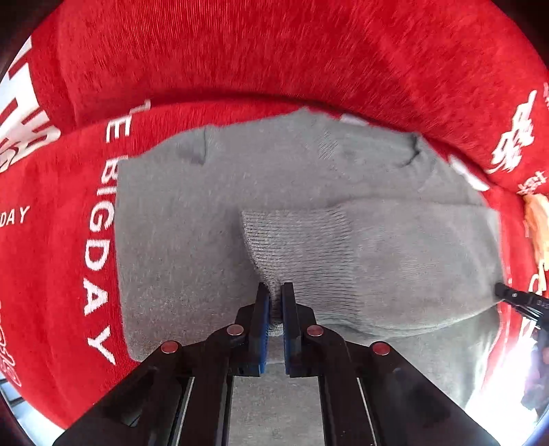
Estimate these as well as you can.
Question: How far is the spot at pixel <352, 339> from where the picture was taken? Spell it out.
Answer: thirteen centimetres

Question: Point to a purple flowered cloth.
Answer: can't see any purple flowered cloth

